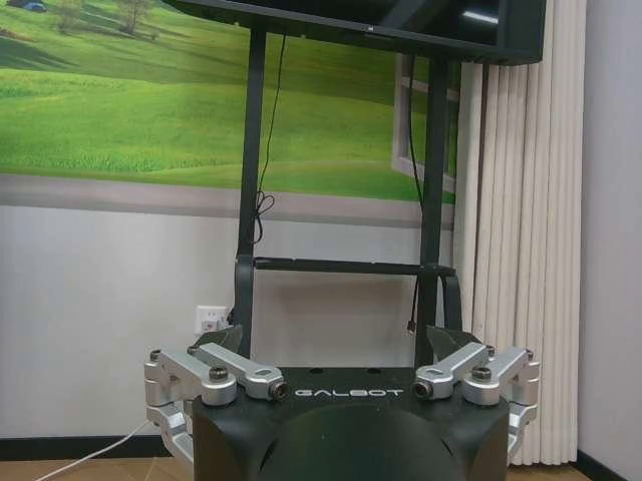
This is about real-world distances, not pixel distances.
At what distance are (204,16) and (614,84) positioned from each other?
1105 millimetres

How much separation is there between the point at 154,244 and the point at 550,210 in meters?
1.125

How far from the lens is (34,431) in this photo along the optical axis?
104.5cm

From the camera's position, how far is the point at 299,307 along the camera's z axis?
115.8 cm

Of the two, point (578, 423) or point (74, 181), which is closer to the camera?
point (74, 181)

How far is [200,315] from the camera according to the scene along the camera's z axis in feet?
3.641

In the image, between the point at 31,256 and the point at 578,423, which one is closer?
the point at 31,256

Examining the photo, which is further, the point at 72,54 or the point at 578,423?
the point at 578,423

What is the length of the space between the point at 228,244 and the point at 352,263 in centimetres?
40.5

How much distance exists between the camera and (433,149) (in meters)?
1.093

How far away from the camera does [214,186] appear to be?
1114 millimetres

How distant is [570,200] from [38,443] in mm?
1615

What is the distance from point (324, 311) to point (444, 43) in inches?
30.91

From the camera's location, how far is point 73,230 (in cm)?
105.8

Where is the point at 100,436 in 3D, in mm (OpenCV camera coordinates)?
(-591, 531, 1067)

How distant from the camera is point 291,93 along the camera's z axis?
114.2 cm

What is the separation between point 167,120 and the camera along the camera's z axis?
1.091 meters

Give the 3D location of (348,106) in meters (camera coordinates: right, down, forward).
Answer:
(0.098, -0.409, 1.169)

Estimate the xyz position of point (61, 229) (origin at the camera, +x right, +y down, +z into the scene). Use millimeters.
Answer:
(-688, -37, 1053)

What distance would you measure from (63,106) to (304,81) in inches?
26.09

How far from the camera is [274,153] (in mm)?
1139
